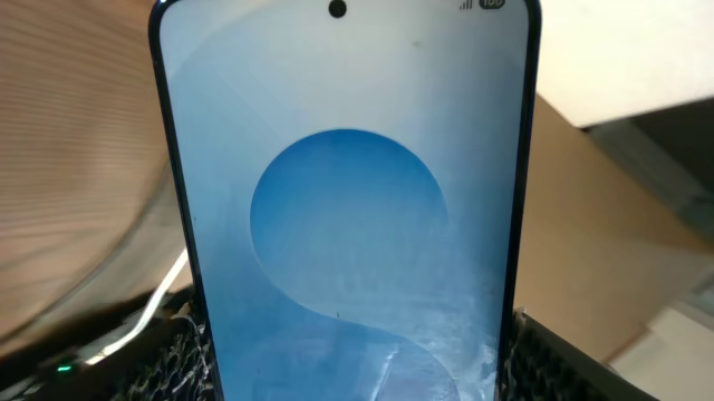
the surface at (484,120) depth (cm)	7.4
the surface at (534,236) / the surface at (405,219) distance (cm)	82.9
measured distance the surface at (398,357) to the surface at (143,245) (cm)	42.2
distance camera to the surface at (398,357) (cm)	9.2
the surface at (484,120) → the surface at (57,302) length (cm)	45.8
